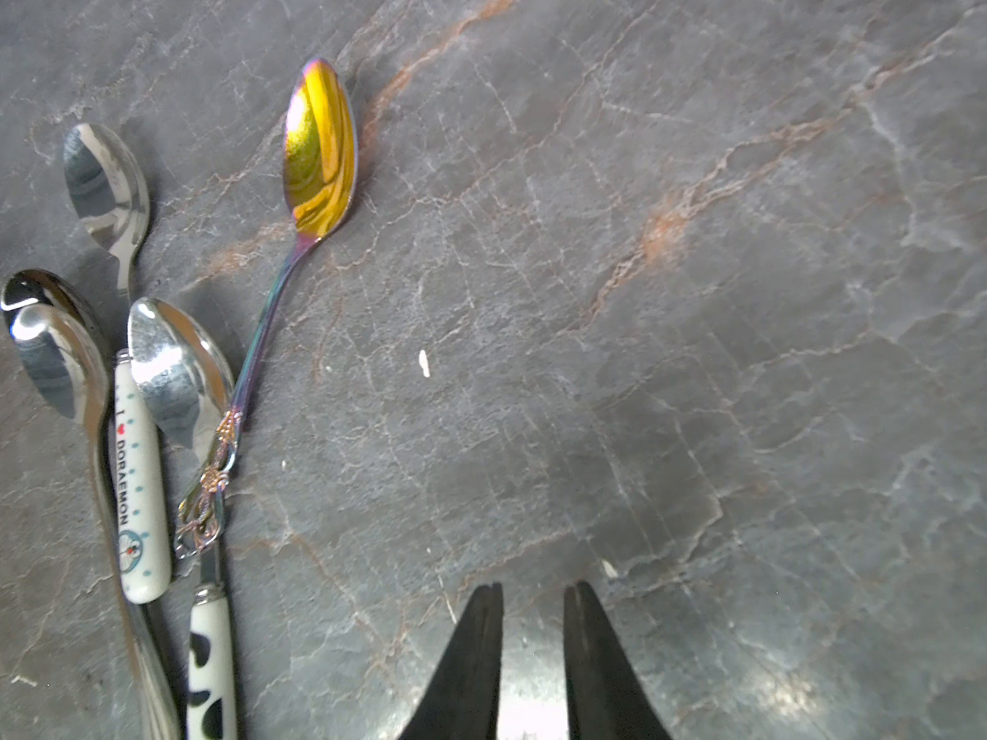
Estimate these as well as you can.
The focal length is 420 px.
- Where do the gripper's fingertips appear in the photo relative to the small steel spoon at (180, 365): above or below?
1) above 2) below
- 2
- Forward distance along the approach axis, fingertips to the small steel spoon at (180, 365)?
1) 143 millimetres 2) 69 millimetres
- 2
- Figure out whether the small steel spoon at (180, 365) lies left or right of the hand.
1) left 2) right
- 1
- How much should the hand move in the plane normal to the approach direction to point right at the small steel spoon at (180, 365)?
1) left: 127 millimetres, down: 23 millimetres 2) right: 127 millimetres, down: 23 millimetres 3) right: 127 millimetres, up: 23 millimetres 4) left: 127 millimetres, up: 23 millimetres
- 4
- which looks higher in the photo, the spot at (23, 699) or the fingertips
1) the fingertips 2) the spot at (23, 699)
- 1
